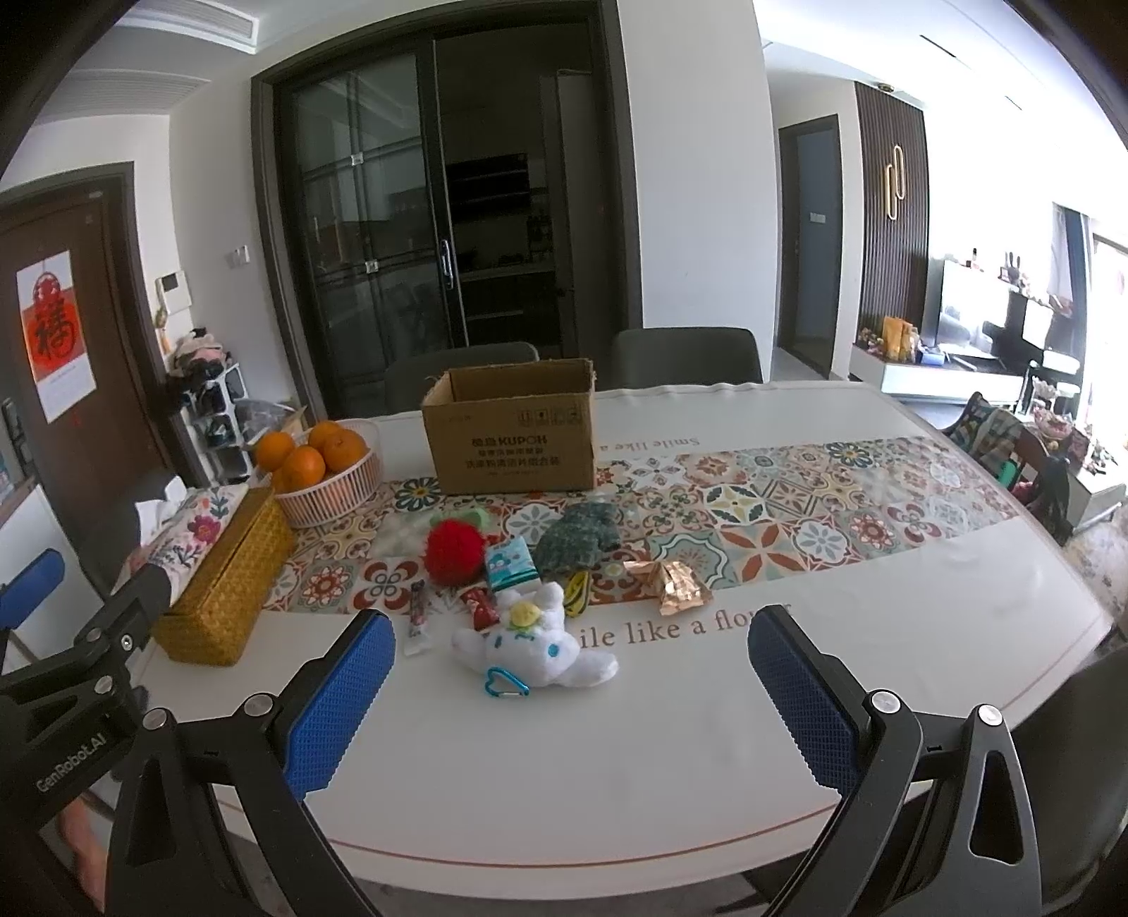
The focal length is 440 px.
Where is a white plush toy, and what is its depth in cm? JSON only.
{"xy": [537, 638], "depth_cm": 35.4}
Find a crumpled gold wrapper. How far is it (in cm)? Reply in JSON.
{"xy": [670, 579], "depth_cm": 42.8}
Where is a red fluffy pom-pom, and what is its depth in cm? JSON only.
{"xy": [455, 553], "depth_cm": 46.3}
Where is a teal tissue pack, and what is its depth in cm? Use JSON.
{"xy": [512, 562], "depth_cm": 46.9}
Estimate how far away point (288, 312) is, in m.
1.494
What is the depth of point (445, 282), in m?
1.587
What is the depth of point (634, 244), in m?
1.458
